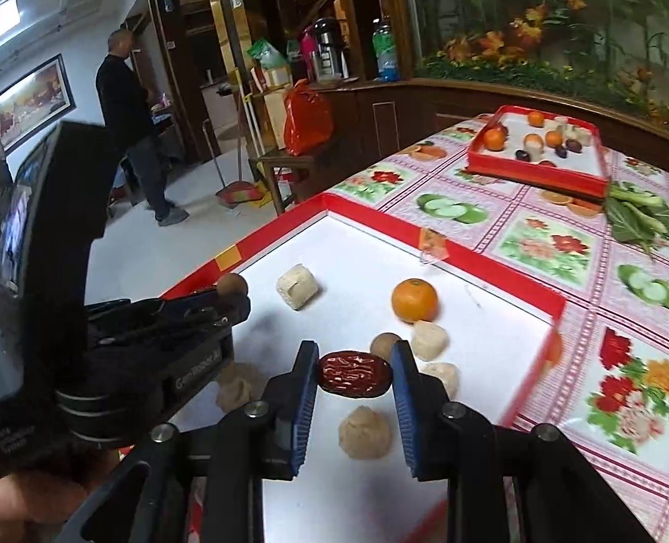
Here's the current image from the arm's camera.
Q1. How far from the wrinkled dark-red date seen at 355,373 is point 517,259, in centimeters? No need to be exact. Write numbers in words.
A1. Twenty-two centimetres.

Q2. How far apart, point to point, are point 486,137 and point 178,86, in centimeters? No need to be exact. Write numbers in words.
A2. Three hundred fifty-six centimetres.

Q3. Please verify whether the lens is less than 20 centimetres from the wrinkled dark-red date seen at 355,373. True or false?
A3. True.

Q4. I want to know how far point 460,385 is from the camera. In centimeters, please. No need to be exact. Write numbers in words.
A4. Eighteen centimetres.

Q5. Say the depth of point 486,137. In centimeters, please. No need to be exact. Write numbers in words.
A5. Forty-two centimetres.

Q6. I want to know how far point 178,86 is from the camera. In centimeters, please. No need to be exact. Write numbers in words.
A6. Two hundred seventy-five centimetres.

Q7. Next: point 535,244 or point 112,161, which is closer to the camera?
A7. Point 112,161.

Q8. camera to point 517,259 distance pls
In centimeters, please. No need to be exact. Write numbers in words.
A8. Twenty-six centimetres.

